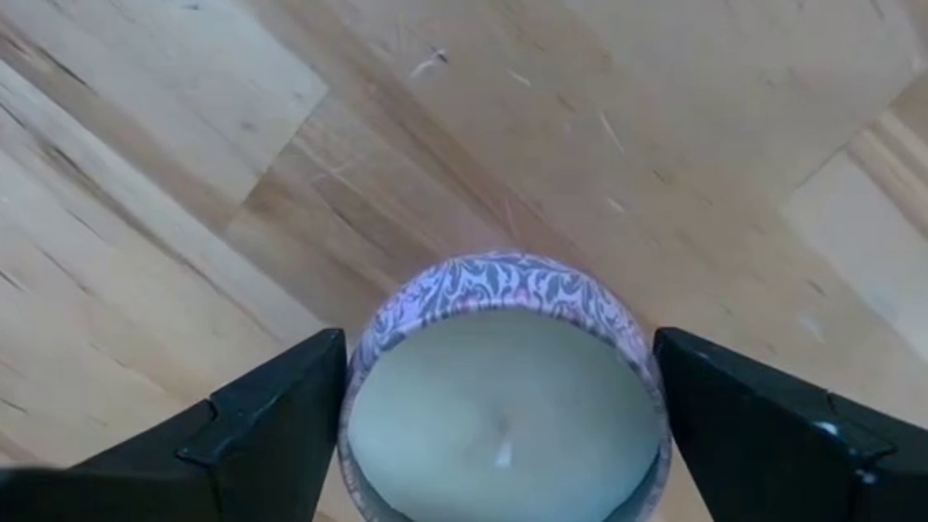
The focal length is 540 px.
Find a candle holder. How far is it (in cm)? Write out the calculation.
Pixel: (502, 281)
Opposite edges: (344, 403), (664, 403)
Span in the image = 664 − 344 = 320 px
Real span ≈ 5.5 cm
Distance from the camera = focal length × real span / span in the image = 540 × 5.5 / 320 = 9.3 cm
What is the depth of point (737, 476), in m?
0.080
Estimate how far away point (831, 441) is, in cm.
6.3
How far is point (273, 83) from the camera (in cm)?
11.2
